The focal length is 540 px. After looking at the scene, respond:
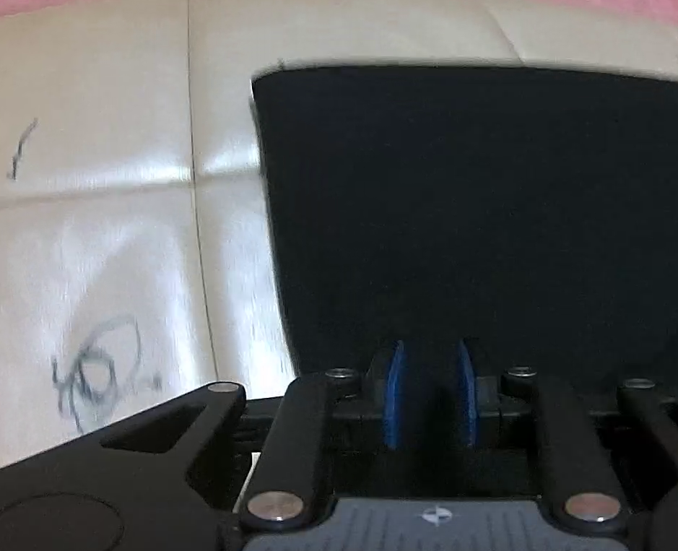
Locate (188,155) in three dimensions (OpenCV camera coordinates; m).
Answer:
(-0.071, -0.053, 0.239)

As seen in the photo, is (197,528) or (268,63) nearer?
(197,528)

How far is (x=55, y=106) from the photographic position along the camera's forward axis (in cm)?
24.2

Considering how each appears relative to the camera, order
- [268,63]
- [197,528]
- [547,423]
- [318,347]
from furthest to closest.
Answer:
[268,63], [318,347], [547,423], [197,528]

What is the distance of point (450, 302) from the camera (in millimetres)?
201

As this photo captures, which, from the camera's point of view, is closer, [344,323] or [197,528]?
[197,528]

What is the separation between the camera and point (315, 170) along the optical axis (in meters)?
0.230

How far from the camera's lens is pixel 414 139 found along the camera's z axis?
0.242 meters

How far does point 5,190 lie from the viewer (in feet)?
0.711

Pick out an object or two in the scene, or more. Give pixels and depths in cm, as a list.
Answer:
- black pants [564, 215]: 22.9 cm
- cream leather bench [58, 245]: 20.9 cm

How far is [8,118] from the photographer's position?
235mm

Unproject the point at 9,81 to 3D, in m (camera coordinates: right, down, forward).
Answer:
(-0.191, -0.100, 0.247)

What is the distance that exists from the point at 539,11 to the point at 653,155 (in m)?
0.157

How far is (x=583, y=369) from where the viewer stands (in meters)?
0.190

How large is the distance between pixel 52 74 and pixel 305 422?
261mm

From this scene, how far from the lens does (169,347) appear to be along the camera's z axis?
0.197 meters

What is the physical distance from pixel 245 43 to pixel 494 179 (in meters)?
0.158

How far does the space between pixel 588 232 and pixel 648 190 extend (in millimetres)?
54
